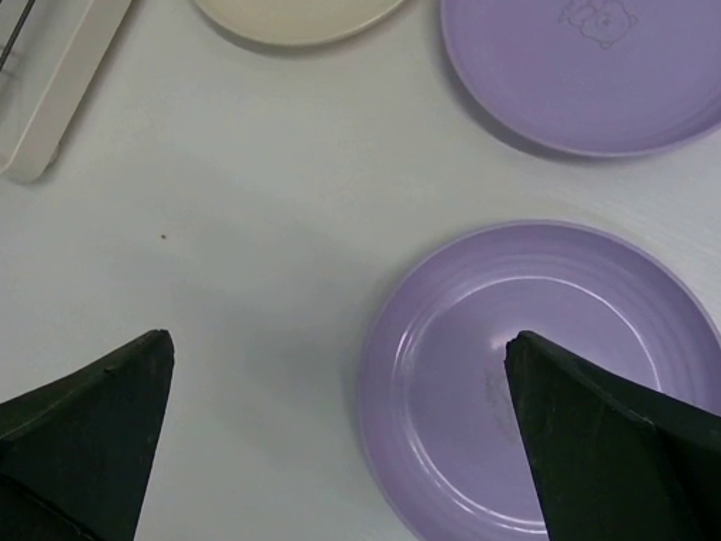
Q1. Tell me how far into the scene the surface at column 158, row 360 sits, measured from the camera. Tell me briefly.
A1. 13.7 cm or so.

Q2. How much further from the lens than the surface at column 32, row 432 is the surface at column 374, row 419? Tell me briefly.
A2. The surface at column 374, row 419 is farther by 26.2 cm.

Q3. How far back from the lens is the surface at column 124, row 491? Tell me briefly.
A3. Around 11.6 cm.

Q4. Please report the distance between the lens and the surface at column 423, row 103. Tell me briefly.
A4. Its depth is about 36.3 cm.

